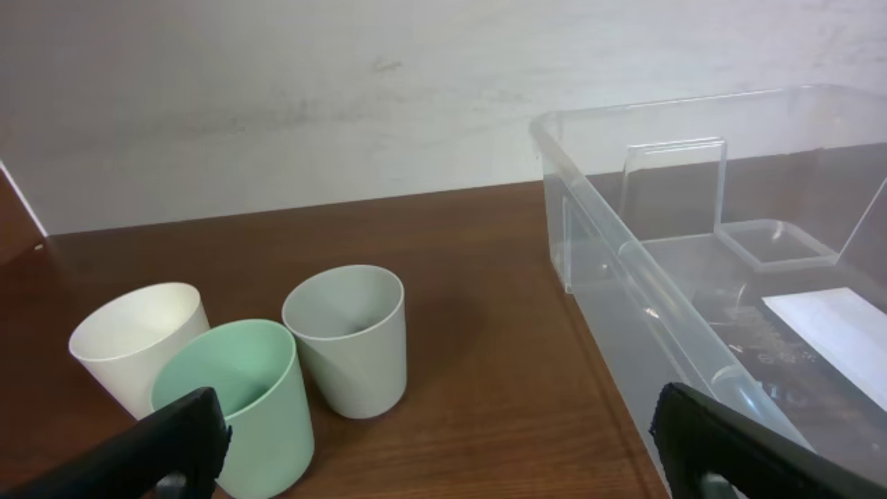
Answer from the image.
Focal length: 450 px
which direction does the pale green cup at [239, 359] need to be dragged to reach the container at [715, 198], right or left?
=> right
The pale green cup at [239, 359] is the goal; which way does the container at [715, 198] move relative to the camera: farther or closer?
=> closer
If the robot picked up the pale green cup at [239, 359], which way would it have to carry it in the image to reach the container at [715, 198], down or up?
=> up
